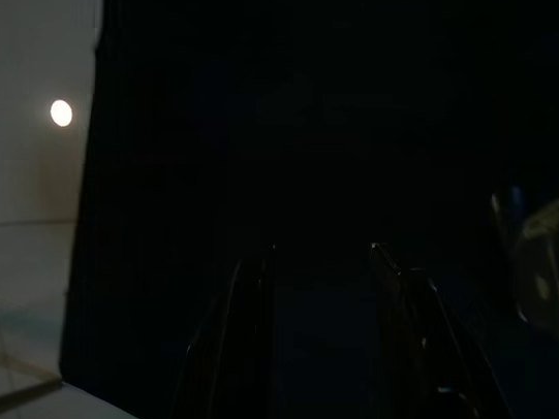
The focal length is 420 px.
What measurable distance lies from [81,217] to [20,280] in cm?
23.1

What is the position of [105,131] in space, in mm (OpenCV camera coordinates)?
(-322, -146, 781)

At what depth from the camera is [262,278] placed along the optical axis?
0.09 meters

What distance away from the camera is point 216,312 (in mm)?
84

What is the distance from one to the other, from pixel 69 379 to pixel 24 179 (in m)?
0.43

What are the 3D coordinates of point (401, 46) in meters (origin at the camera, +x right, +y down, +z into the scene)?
(0.169, -0.224, 0.561)

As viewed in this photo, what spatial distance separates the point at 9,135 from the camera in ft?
2.82

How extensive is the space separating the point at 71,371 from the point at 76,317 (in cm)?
12.8

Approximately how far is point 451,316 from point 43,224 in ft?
3.07

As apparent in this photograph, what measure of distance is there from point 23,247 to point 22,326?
182mm

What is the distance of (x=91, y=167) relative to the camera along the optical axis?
2.642ft

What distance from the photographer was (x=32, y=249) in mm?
877

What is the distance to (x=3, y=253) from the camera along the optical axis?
2.959ft

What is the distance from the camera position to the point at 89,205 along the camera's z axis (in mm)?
811

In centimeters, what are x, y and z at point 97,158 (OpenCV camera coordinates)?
(-34.4, -9.7, 79.7)

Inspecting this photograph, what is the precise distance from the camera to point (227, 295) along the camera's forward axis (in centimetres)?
8.9

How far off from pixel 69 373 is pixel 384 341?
97.8 cm

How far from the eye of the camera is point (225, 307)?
0.08 m
